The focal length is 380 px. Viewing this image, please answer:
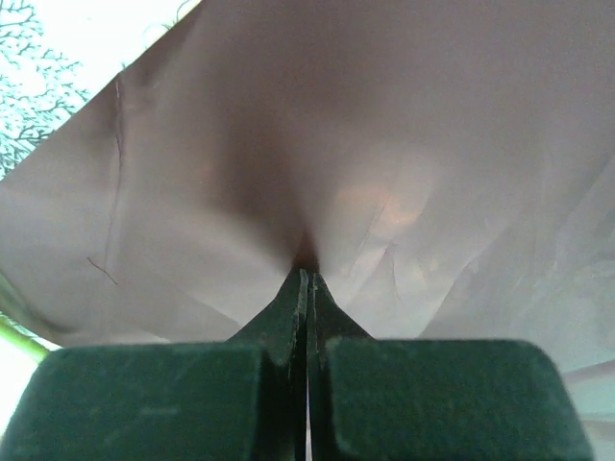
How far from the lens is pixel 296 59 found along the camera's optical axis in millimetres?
93

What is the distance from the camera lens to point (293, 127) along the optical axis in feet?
0.345

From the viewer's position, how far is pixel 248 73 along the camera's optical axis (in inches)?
3.73

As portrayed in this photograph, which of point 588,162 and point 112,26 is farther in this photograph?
point 588,162

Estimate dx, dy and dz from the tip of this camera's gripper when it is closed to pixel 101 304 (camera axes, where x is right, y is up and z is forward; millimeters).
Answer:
(-84, -11, 4)

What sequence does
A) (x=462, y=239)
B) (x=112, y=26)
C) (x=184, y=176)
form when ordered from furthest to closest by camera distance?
1. (x=462, y=239)
2. (x=184, y=176)
3. (x=112, y=26)

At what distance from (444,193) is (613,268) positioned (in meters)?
0.088

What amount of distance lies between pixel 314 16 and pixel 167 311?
0.410 feet

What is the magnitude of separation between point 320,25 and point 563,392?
86mm

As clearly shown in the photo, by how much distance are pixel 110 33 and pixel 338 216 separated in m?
0.081

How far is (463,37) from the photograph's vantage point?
0.303ft

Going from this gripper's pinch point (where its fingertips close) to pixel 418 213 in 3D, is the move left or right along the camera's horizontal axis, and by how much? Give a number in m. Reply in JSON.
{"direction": "right", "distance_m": 0.038}

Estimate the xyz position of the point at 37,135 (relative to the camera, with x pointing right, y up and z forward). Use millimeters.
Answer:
(-73, 26, 102)

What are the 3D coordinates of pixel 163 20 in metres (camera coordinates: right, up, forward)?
(-0.032, 0.048, 0.086)

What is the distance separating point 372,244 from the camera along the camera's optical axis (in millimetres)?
138

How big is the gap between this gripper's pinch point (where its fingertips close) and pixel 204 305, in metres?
0.045

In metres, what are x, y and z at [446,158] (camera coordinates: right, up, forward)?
(0.044, 0.022, 0.115)

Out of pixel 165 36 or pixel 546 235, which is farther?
pixel 546 235

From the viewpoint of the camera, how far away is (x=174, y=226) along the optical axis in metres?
0.126

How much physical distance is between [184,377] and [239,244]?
0.332ft

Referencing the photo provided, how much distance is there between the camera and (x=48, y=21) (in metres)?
0.084

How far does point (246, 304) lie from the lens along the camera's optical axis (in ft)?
0.515

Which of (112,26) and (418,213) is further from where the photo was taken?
(418,213)

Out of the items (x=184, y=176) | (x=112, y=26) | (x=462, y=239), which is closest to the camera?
(x=112, y=26)

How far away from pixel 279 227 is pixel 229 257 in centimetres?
2.3

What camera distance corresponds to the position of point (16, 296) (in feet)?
0.481

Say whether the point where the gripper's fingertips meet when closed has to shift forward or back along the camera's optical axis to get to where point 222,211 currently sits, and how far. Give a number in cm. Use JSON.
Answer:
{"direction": "back", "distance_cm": 2.6}
